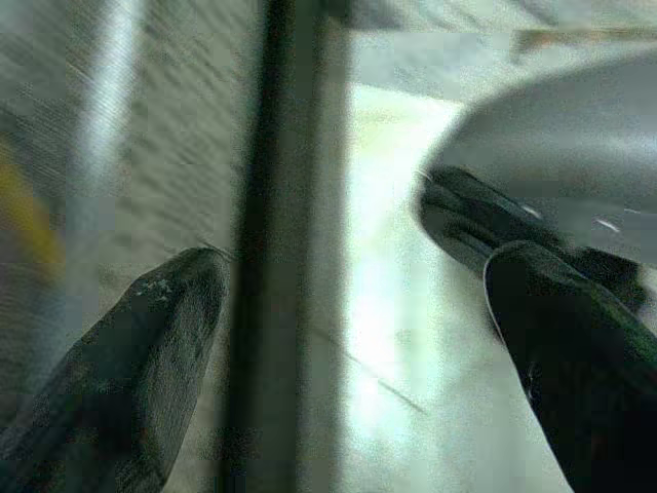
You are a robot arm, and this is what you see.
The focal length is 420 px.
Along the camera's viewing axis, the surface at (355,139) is 637 millimeters out.
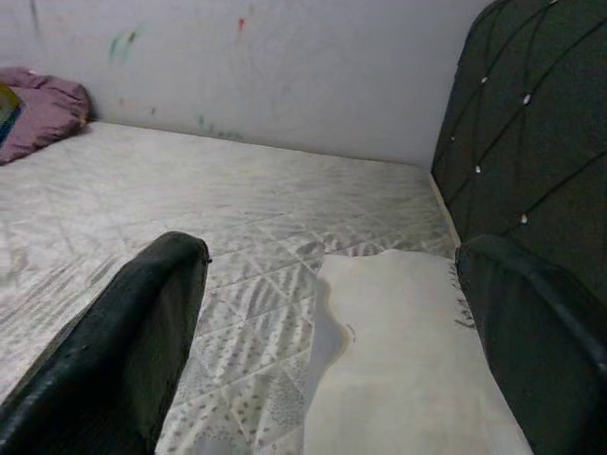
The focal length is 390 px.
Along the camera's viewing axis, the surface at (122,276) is 71 millimeters out.
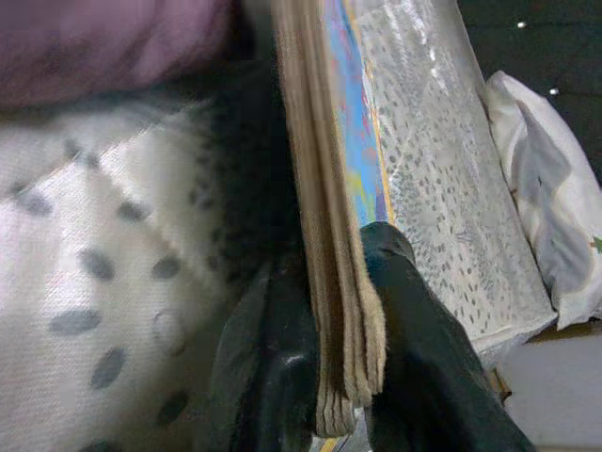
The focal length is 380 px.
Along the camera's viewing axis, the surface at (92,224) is 86 millimeters out.
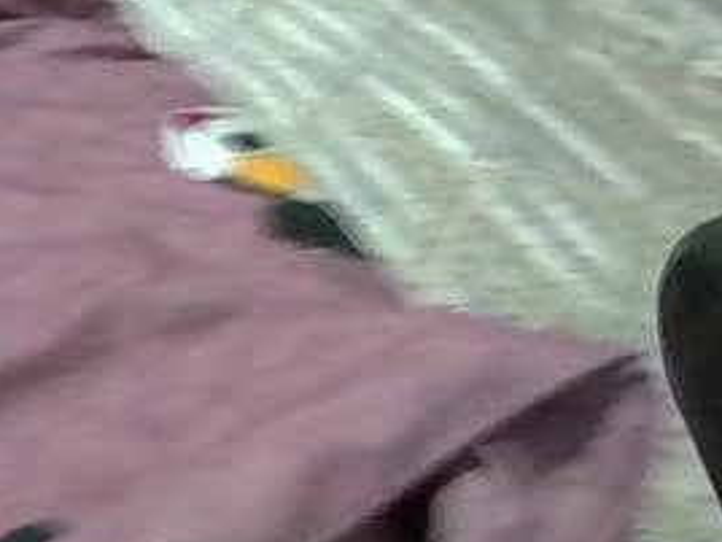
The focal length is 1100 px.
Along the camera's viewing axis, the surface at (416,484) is 284 millimeters out.
